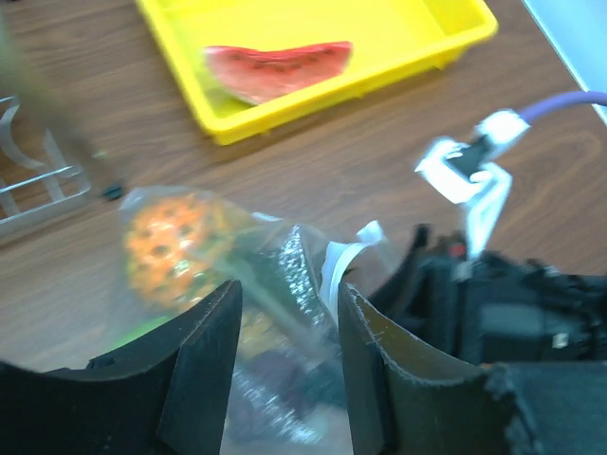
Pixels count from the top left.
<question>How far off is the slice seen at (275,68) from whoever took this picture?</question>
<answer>about 37.2 cm</answer>
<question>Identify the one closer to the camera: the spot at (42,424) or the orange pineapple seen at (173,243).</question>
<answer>the spot at (42,424)</answer>
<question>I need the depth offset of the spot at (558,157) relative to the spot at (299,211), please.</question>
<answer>about 8.5 cm</answer>
